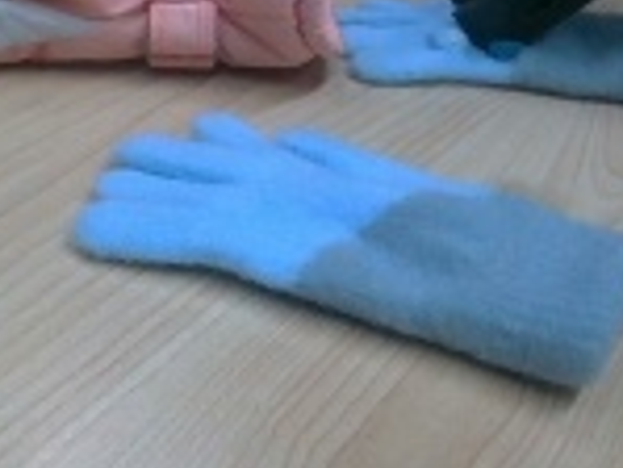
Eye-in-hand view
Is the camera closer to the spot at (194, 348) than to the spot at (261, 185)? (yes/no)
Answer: yes
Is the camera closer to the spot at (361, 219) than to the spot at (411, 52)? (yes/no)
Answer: yes
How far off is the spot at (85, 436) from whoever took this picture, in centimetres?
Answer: 16.8 cm
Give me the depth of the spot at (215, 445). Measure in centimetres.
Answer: 17.2 cm
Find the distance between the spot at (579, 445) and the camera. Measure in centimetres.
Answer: 18.8 cm
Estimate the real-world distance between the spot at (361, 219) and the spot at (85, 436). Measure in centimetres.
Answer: 8.9 cm
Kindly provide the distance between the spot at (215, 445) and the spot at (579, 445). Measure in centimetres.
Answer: 7.2 cm
